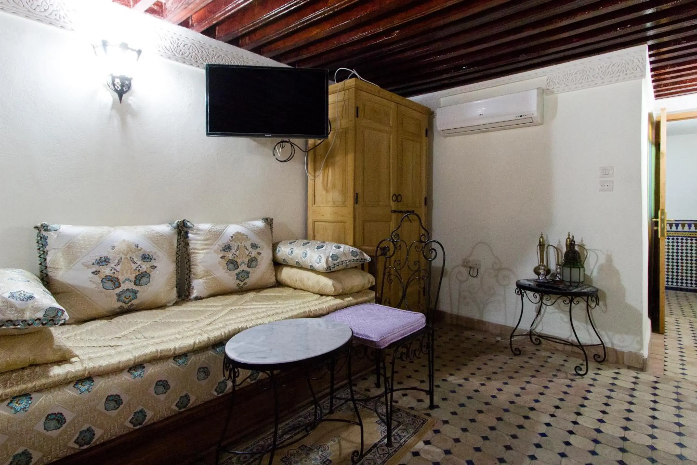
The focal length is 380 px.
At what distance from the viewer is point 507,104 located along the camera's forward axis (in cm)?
326

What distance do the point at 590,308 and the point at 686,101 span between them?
108 inches

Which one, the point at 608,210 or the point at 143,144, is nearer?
the point at 143,144

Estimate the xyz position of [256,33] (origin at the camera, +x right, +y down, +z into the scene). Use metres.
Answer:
(-0.68, -1.46, 2.77)

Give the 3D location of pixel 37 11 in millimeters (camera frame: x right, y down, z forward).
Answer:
(-1625, -1155, 1968)

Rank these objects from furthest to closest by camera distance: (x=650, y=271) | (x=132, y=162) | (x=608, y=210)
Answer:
(x=650, y=271), (x=608, y=210), (x=132, y=162)

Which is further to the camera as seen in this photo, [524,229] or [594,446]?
[524,229]

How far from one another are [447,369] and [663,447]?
4.00ft

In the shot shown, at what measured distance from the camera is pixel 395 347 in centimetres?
195

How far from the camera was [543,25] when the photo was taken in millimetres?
2451

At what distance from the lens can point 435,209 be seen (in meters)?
3.95

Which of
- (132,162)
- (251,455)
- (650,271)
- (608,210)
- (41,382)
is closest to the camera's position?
(41,382)

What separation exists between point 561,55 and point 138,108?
10.2ft

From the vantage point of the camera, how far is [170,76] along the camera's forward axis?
8.19 feet

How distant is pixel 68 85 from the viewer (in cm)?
208

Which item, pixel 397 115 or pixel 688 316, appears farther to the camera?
pixel 688 316

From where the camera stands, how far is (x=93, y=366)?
4.53ft

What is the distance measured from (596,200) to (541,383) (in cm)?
150

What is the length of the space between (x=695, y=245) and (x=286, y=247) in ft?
20.2

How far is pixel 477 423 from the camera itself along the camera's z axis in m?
2.03

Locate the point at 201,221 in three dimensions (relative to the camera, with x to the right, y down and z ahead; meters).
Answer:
(-1.04, -0.08, 2.68)

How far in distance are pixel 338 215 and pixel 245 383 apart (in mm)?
1588

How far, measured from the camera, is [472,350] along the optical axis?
3.12 meters
